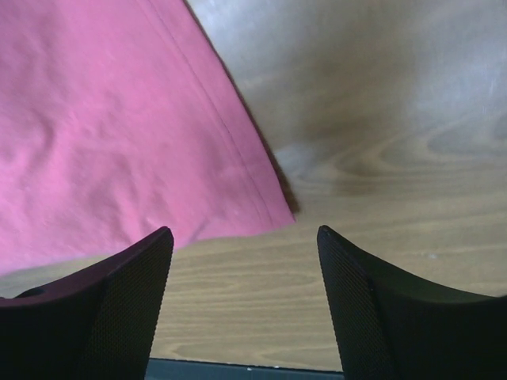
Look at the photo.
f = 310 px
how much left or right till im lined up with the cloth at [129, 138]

left by 7cm

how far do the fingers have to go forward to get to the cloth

6cm

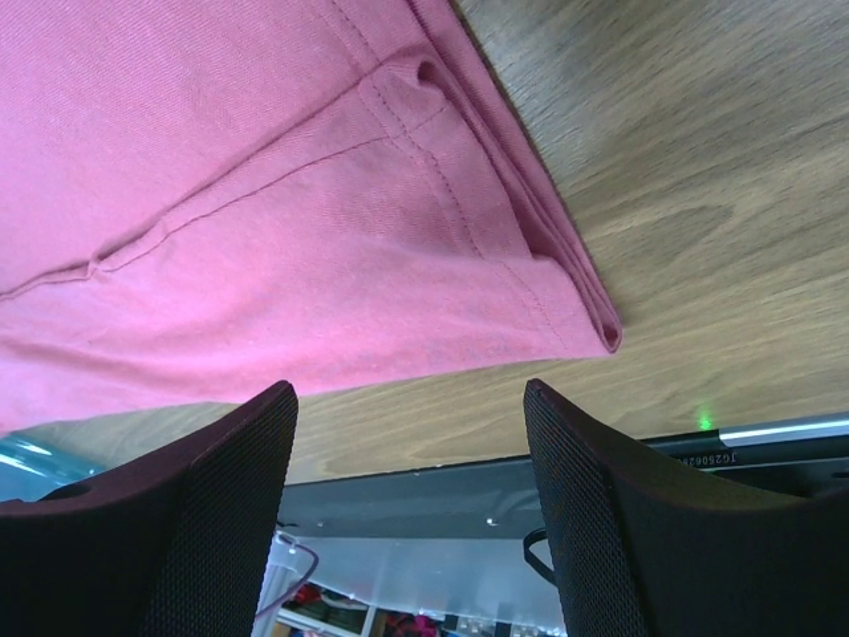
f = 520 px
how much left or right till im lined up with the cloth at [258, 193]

left by 5cm

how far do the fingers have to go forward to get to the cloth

7cm

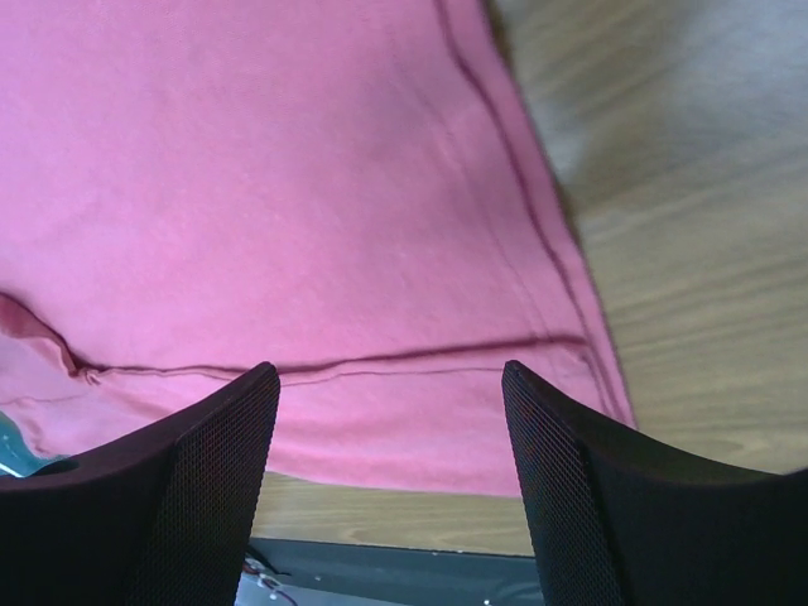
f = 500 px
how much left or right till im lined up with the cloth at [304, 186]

left by 3cm

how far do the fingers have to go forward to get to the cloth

8cm

